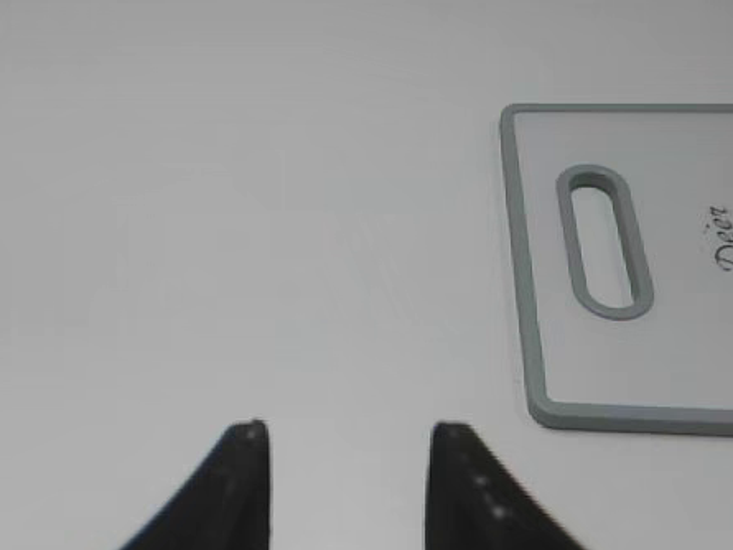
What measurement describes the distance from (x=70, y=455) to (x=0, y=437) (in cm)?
3.6

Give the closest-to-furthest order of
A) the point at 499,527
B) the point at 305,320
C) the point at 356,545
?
the point at 499,527 < the point at 356,545 < the point at 305,320

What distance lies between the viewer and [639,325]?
1.326ft

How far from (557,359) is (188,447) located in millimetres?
178

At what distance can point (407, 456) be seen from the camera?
0.364m

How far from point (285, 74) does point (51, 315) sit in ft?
0.759

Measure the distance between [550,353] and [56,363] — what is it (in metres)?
0.243

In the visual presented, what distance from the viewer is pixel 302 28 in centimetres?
58.5

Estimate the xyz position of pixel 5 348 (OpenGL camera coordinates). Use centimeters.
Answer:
(-18.4, -3.7, -40.7)

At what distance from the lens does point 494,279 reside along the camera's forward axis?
42.8 centimetres

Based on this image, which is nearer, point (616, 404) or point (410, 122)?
point (616, 404)

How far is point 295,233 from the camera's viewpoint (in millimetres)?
452

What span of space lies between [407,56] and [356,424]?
0.288 metres

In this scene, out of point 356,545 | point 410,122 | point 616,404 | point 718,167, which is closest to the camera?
point 356,545

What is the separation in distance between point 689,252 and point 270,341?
22.2cm

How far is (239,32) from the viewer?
1.917ft

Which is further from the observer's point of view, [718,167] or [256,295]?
[718,167]

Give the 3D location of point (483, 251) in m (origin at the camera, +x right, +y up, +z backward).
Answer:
(0.063, 0.013, -0.441)

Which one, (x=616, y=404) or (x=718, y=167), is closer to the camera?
(x=616, y=404)

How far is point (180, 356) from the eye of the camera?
401mm

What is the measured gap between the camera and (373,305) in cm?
41.8

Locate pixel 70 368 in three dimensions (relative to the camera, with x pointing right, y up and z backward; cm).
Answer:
(-14.7, -4.6, -39.8)

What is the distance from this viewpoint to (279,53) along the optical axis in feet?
1.856
